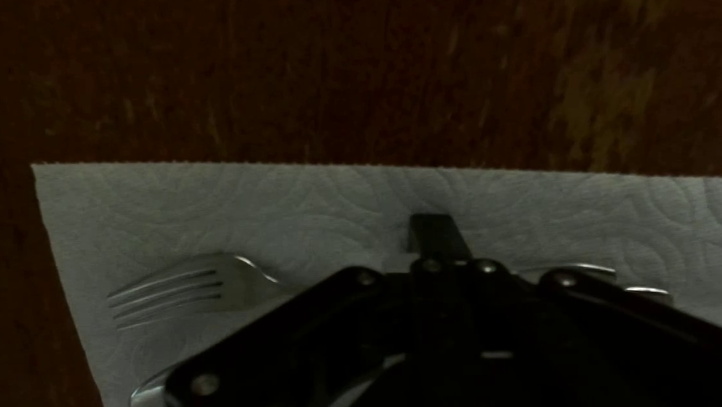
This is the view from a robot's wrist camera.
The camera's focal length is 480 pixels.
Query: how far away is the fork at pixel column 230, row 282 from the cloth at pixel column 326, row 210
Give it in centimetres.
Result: 4.6 cm
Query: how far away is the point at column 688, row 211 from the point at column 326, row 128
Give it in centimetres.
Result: 12.5 cm
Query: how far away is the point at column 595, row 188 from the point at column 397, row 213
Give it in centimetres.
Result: 6.7 cm
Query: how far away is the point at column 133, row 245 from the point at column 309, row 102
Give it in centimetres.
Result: 8.4 cm
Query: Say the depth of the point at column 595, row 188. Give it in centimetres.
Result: 16.3 cm
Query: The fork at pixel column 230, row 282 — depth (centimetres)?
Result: 17.4 cm
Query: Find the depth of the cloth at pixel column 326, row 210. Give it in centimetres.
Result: 16.5 cm
